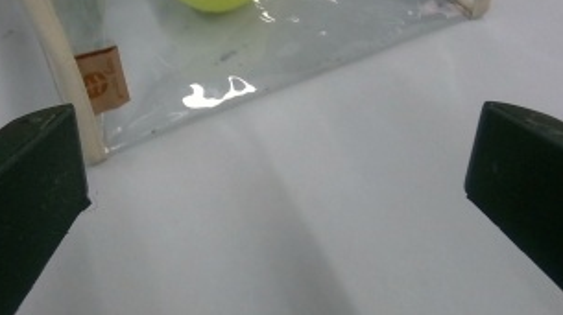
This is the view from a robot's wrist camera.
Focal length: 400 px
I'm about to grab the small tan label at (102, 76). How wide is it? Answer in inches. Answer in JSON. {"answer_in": 0.6}
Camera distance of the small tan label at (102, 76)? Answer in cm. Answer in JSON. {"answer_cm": 16.6}
